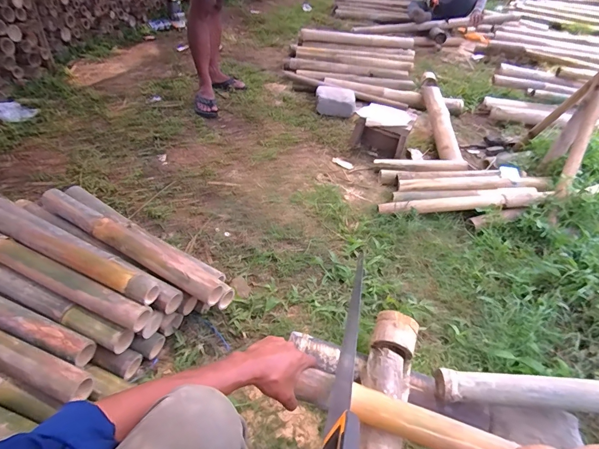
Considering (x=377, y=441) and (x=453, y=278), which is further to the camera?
(x=453, y=278)

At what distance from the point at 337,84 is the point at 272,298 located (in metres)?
1.499

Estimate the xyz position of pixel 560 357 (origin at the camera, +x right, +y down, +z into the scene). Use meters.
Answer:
(0.654, 0.334, 0.909)

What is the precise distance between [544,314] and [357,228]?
1.920 feet

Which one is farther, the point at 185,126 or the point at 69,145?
the point at 185,126

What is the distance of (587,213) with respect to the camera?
4.095 feet

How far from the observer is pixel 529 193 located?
1339mm

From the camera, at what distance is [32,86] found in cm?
181.1

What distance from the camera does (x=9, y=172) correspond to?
131.3 cm

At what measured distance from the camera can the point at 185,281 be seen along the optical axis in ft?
2.811

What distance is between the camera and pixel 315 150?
1.718 metres

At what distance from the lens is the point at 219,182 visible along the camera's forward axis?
4.648 feet

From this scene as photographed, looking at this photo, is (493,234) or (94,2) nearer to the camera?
(493,234)

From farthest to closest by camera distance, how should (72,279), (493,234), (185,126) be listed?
(185,126), (493,234), (72,279)

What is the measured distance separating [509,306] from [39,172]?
162.6 centimetres

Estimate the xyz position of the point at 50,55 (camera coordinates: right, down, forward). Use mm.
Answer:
(-1376, -939, 2008)

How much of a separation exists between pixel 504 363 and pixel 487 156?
119.0cm

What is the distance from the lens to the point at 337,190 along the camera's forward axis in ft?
4.782

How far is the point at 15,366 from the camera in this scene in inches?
27.86

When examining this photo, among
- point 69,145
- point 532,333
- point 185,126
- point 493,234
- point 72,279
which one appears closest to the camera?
point 72,279

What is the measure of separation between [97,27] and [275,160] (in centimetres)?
160.8

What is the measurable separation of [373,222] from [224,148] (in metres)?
0.758

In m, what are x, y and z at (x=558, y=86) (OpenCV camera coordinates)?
(1.579, -0.841, 2.212)
